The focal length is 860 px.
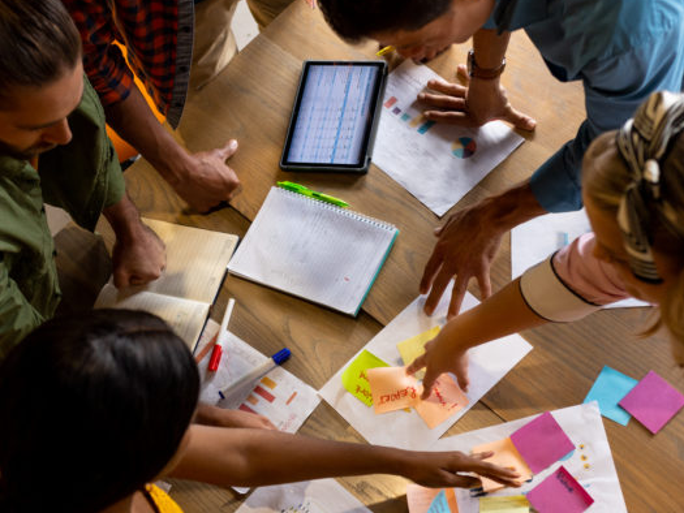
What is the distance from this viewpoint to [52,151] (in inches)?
65.9

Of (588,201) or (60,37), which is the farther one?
(60,37)

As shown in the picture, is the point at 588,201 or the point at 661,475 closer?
the point at 588,201

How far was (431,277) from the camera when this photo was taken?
157 centimetres

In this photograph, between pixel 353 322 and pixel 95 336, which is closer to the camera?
pixel 95 336

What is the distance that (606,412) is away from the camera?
1383 millimetres

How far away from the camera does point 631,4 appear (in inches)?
47.1

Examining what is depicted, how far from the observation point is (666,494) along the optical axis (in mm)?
1302

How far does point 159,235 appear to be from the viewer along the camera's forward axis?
174 cm

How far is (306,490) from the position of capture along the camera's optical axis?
1400 mm

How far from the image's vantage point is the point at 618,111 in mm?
1316

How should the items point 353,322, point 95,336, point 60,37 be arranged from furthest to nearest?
point 353,322 > point 60,37 > point 95,336

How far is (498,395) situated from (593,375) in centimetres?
17

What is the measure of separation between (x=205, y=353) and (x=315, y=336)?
20 cm

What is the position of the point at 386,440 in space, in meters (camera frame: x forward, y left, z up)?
(1.42, -0.08, -0.31)

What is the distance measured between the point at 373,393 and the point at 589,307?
0.40 metres

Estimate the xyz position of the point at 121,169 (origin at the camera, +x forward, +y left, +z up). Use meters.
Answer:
(1.82, 0.44, 0.17)

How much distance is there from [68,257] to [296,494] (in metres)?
0.70

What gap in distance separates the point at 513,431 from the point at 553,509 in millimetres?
148

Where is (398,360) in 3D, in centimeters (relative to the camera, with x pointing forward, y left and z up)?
(151, -10, -18)

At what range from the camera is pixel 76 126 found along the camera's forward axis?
164cm

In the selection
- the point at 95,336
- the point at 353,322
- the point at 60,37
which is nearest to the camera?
the point at 95,336

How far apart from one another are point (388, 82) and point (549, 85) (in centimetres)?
34
